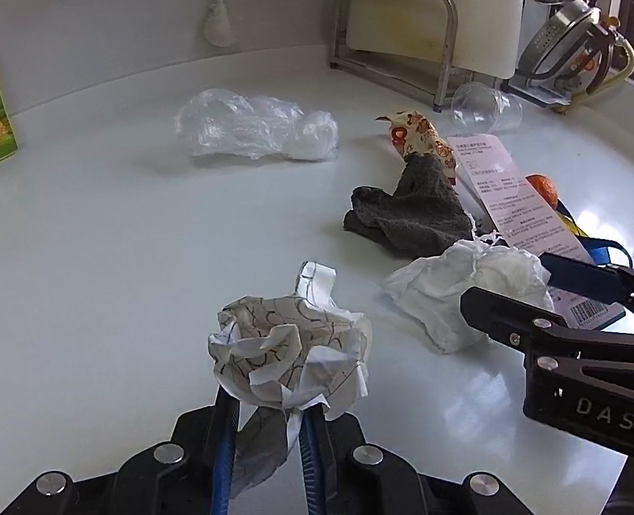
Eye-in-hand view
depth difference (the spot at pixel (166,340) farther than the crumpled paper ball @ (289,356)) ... 84 millimeters
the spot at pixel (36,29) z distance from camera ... 290 millimeters
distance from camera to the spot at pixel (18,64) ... 298 millimeters
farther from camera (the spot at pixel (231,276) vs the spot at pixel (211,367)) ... The spot at pixel (231,276)
